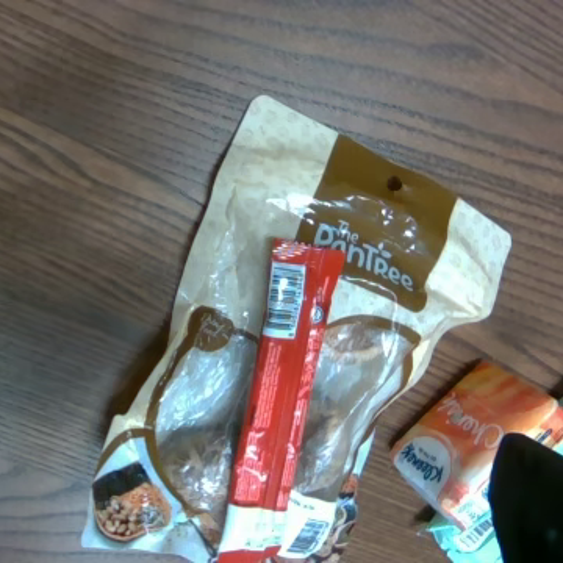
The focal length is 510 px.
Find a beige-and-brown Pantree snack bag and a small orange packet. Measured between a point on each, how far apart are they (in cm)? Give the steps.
Beige-and-brown Pantree snack bag: pixel (308, 190), depth ≈ 23.0 cm
Small orange packet: pixel (491, 405), depth ≈ 25.1 cm
Difference in the image plane ≈ 14.0 cm
Depth difference = 25.1 - 23.0 = 2.1 cm
Straight-line distance = √(difference in the image plane² + depth difference²) = √(14.0² + 2.1²) = 14.2 cm
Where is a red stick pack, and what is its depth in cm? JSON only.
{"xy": [304, 271], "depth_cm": 22.1}
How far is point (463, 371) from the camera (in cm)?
28.1
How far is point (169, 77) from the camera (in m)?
0.23
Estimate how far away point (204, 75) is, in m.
0.23
